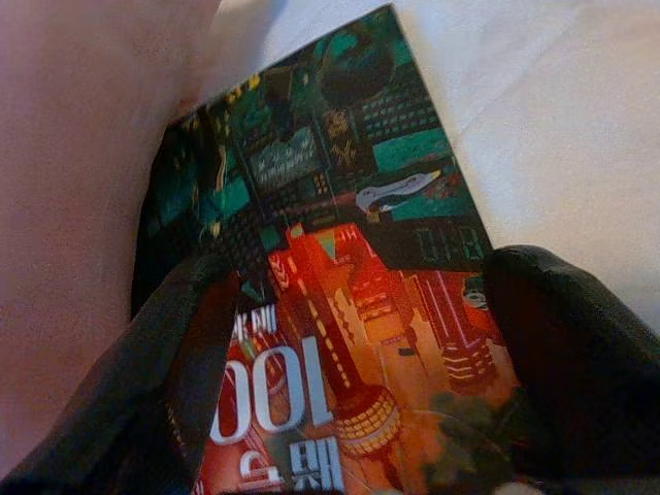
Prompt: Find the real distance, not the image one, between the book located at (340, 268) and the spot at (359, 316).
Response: 1.6 centimeters

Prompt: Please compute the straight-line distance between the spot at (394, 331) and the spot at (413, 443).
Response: 2.8 centimeters

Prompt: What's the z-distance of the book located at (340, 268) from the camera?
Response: 12.7 centimeters

